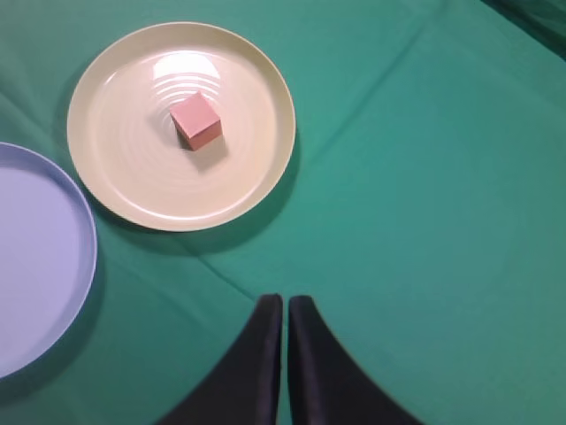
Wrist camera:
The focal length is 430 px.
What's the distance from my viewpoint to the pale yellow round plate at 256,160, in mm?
Maybe 378 millimeters.
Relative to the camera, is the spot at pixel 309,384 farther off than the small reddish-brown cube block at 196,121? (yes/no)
No.
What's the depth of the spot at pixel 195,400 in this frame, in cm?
About 7.0 centimeters.
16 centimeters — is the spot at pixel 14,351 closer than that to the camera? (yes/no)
No.
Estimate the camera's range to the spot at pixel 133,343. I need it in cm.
The camera is 34.1 centimeters from the spot at pixel 133,343.
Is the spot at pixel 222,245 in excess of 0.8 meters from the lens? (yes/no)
No.
